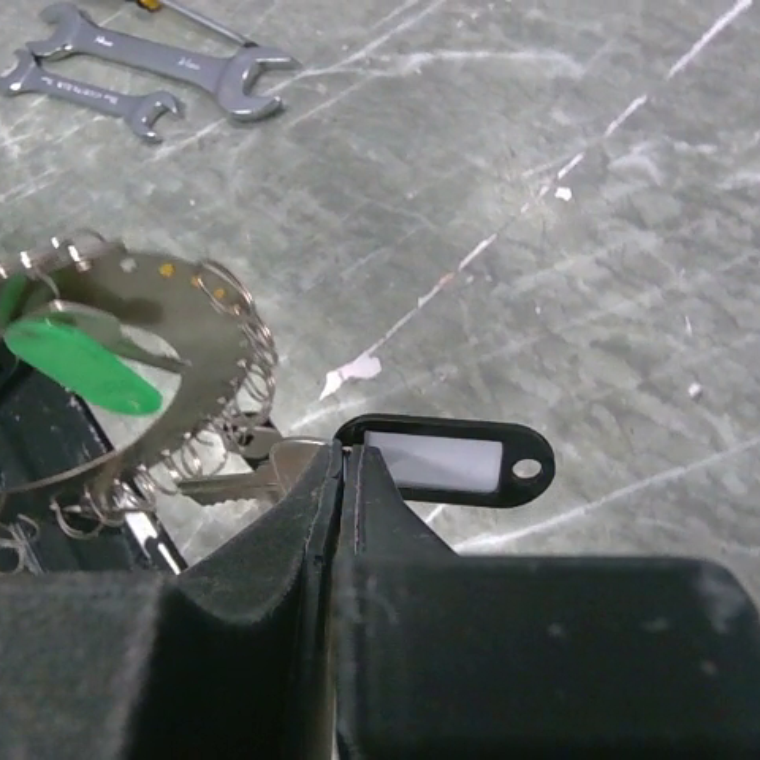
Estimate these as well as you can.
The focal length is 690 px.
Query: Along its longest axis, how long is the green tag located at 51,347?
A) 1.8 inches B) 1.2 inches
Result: A
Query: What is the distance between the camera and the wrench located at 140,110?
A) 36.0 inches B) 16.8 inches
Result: B
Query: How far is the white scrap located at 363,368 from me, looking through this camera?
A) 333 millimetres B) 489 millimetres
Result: A
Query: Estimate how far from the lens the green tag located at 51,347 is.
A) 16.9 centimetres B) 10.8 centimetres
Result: A
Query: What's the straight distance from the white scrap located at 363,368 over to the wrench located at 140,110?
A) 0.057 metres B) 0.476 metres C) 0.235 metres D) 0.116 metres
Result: C
